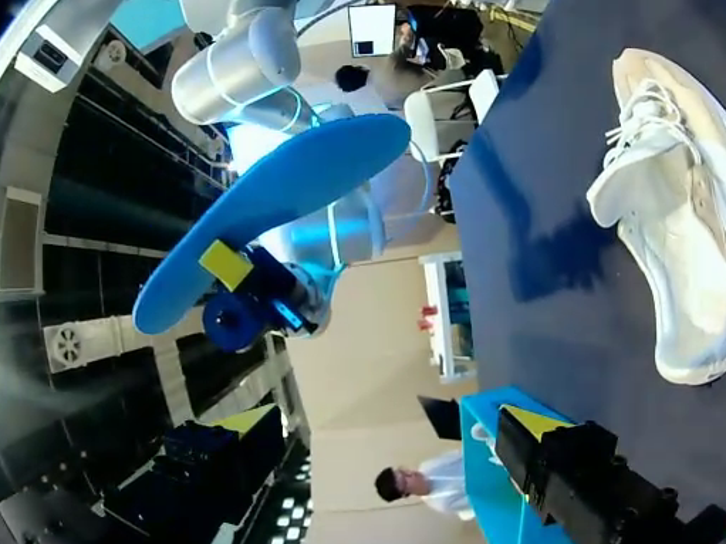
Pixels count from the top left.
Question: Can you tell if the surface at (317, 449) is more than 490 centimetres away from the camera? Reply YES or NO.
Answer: NO

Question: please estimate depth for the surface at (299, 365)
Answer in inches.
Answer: 98.0

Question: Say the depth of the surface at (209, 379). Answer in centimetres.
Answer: 428.3

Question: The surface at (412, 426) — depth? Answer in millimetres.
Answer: 2486

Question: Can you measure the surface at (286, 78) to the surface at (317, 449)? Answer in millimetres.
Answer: 2838

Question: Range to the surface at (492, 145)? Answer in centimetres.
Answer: 59.2

